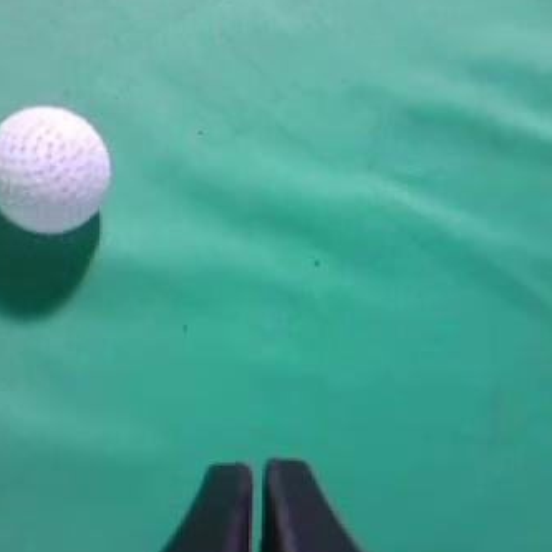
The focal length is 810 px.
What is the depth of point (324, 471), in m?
0.276
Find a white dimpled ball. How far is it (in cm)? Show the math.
Location: (47, 156)
Edge pixels: (48, 106), (48, 232)
Apparent size = 232 - 106 = 126 px
Real size ≈ 3.9 cm
Distance from the camera = focal length × real size / apparent size = 810 × 3.9 / 126 = 25.1 cm
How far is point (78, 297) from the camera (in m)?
0.280
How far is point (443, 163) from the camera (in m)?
0.305
